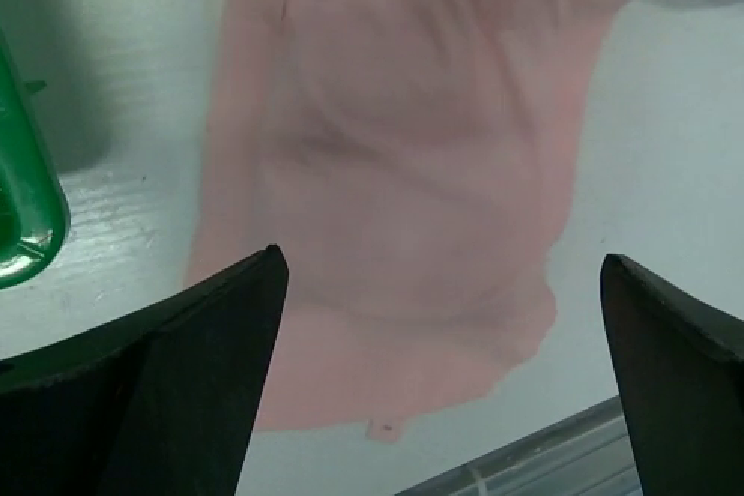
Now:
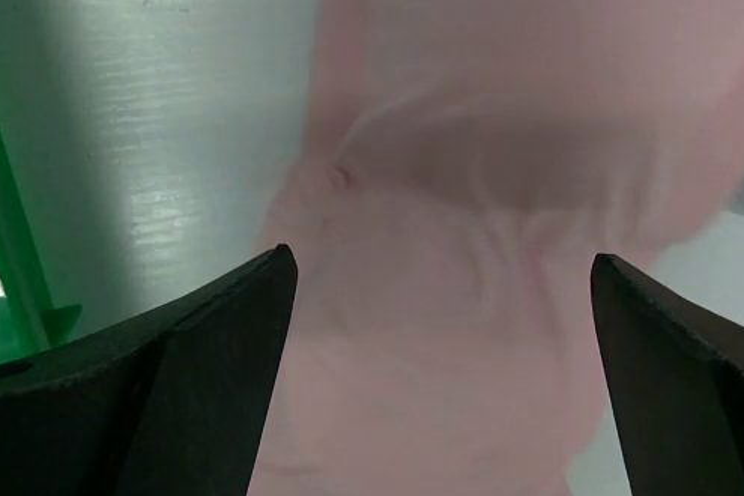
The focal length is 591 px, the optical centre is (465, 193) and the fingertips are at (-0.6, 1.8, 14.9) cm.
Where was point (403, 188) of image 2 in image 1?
out of view
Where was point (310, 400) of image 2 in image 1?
[296, 203]
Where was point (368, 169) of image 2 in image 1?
out of view
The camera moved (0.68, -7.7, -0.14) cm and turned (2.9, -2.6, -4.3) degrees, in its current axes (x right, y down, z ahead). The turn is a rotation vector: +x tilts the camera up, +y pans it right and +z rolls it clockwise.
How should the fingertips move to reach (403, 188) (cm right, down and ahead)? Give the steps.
Match in image 1: out of view, so can't triangulate
Estimated depth ≈ 24.1 cm
Right of the camera = (x − centre x) × depth / focal length = (403 − 465) × 24.1 / 591 = -2.5 cm
Down from the camera = (y − centre y) × depth / focal length = (188 − 193) × 24.1 / 591 = -0.2 cm
Offset = (right, down, depth) − fingertips = (-2.5, -0.2, 24.1) − (-0.6, 1.8, 14.9) = (-1.9, -2.0, 9.2) cm
If I closed now, would that point be between the fingertips? no
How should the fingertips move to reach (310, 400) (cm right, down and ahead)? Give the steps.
Match in image 1: (296, 203)
Lens distortion: small
Without the rotation = (296, 203) rotated by (-2.9, 2.6, 4.3) degrees = (323, 221)
Parallax in y = 221 − 400 = -179 px
Pixels from centre = 221 − 193 = 28 px
Depth = (focal length × move down − pixels from centre × move ahead) / parallax = (591 × (-7.7) − 28 × (-0.14)) / (-179) = (-4550.7 − (-3.92)) / (-179) = -4546.78 / (-179) = 25.4 cm
Right of the camera = (x − centre x) × depth / focal length = (310 − 465) × 25.4 / 591 = -6.7 cm
Down from the camera = (y − centre y) × depth / focal length = (400 − 193) × 25.4 / 591 = 8.9 cm
Offset = (right, down, depth) − fingertips = (-6.7, 8.9, 25.4) − (-0.6, 1.8, 14.9) = (-6.1, 7.1, 10.5) cm
If I closed now, would that point be between the fingertips? no
